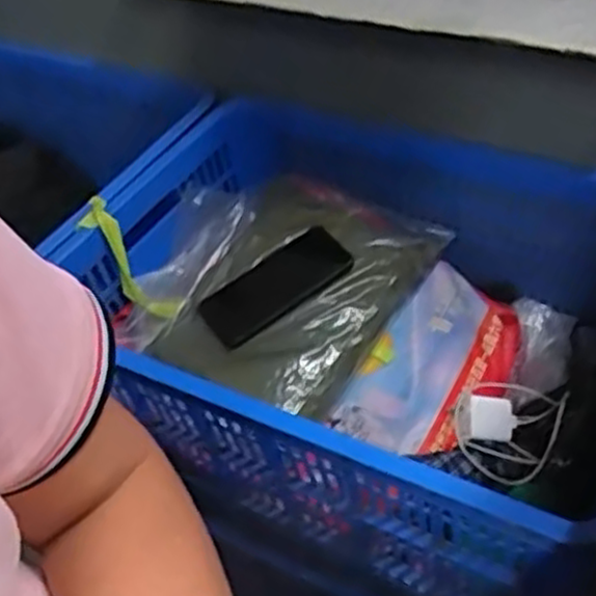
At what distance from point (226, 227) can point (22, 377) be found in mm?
632

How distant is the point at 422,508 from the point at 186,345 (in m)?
0.350

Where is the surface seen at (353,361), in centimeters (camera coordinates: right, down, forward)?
(6.0, 6.9, 81.3)

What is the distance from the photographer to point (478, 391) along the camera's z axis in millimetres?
794

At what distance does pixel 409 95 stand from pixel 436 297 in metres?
0.221

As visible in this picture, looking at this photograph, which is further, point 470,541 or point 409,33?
point 409,33

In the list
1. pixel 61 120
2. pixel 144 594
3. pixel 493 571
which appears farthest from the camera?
pixel 61 120

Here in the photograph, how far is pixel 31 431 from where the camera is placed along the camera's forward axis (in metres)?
0.315

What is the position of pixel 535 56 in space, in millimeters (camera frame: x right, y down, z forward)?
(208, -209, 672)

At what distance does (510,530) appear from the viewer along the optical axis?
519mm

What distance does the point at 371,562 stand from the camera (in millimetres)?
736

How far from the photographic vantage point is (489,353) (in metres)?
0.848

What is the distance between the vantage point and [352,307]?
0.826 metres

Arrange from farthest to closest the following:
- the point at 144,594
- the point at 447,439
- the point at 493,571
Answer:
the point at 447,439 > the point at 493,571 > the point at 144,594

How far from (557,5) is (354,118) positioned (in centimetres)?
27.0

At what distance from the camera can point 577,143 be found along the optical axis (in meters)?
0.730

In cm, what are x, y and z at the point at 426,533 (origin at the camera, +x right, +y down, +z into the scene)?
(11.0, 20.1, 63.0)

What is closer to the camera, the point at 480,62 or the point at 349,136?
the point at 480,62

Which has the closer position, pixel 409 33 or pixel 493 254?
pixel 409 33

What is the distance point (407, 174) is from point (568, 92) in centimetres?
23.5

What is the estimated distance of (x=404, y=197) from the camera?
901 mm

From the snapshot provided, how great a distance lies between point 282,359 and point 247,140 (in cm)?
31.4

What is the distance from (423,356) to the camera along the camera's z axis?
0.817m
